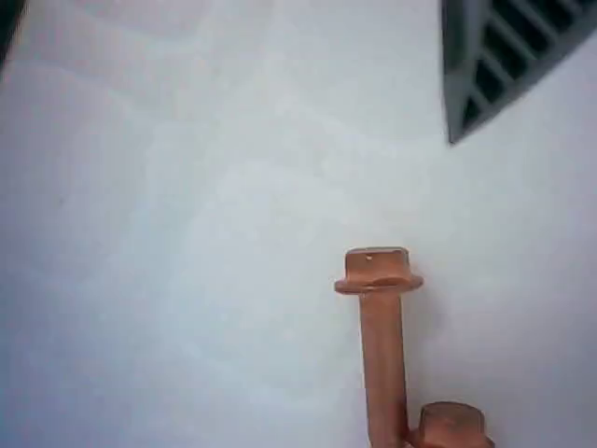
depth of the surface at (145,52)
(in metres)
roughly 0.138 m

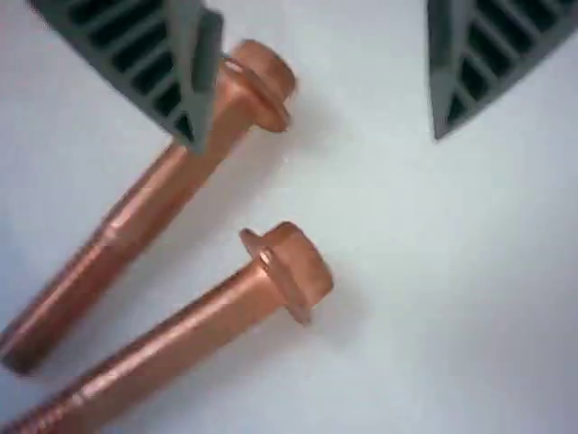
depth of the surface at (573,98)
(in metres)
roughly 0.155 m

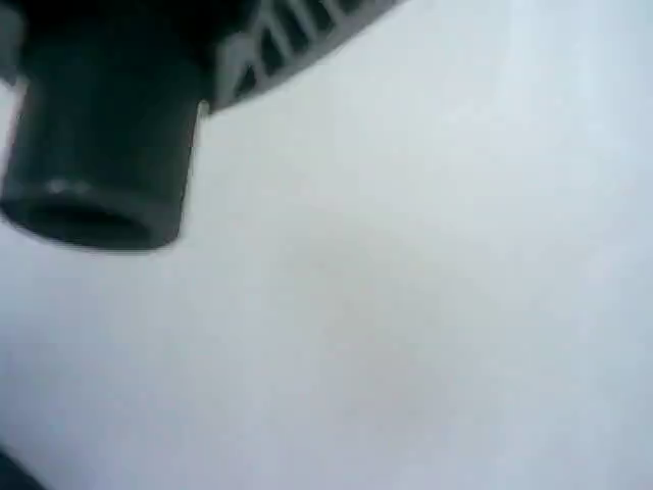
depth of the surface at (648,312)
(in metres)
roughly 0.163 m

